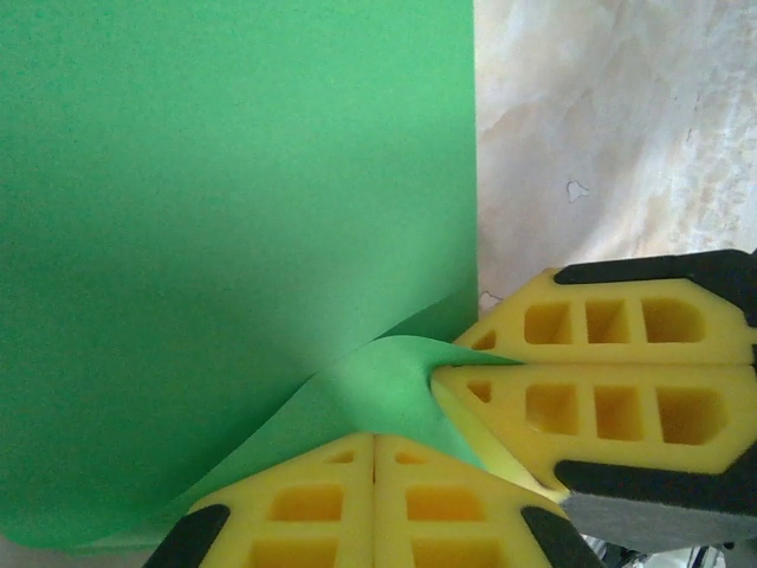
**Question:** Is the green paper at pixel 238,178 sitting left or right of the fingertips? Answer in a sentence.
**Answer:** To grasp the green paper at pixel 238,178, the jaws have to slide left.

